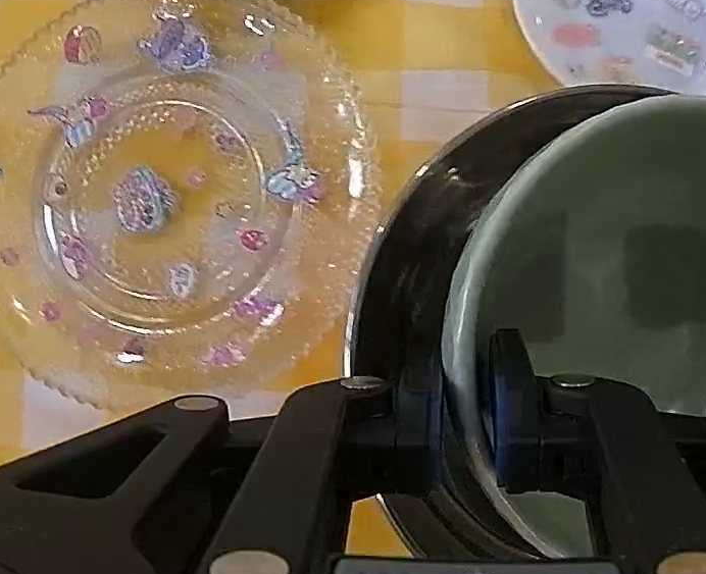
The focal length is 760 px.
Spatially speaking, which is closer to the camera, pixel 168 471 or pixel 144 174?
pixel 168 471

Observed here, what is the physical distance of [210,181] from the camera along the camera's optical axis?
251 millimetres

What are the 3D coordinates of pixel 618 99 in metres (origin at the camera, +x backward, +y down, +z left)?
(-0.163, -0.042, -0.061)

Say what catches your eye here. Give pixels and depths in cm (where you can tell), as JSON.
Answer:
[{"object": "pale green bowl", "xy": [656, 222], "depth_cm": 16.6}, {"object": "clear glass patterned plate", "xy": [164, 190]}, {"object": "dark metal bowl", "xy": [415, 261], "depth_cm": 15.1}]

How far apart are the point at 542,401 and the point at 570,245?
68 mm

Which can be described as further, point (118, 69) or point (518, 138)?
point (118, 69)

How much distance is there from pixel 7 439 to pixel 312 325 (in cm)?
11.4

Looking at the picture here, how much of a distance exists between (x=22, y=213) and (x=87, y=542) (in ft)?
0.67

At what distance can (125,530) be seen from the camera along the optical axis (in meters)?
0.07

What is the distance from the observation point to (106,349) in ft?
0.80

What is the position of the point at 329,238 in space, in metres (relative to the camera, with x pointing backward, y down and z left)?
(-0.244, -0.016, 0.008)

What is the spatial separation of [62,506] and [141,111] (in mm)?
203

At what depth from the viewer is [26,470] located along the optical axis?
81 mm

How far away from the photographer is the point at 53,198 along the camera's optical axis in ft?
0.81

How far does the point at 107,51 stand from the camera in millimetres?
253

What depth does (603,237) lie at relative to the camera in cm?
17.0

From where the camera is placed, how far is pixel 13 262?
24.2cm
